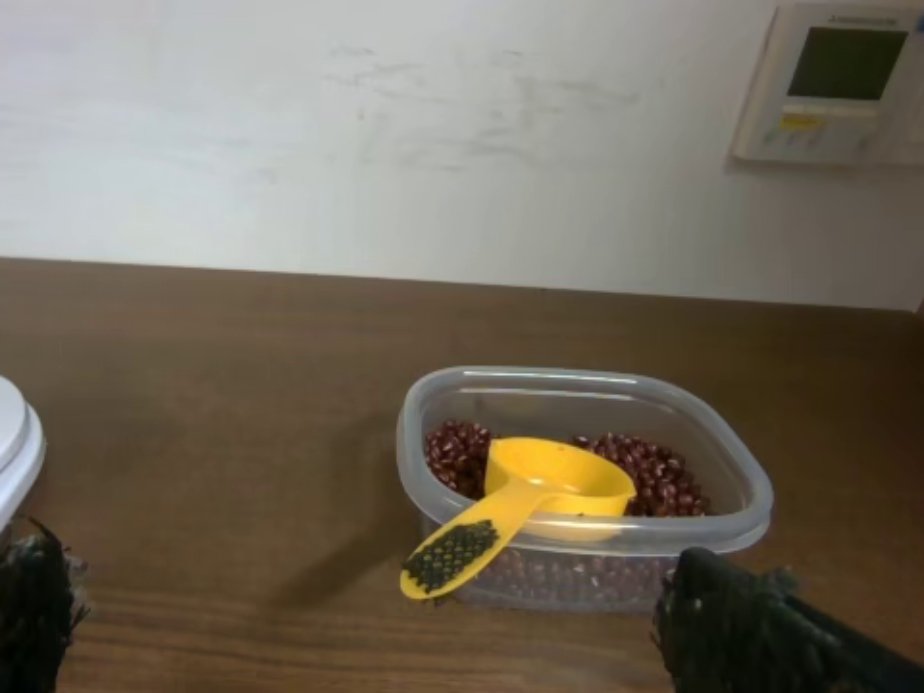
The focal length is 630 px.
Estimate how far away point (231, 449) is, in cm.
38.6
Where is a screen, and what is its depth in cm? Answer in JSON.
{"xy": [851, 77], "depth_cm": 51.9}
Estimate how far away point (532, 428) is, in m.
0.346
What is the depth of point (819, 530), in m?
0.352
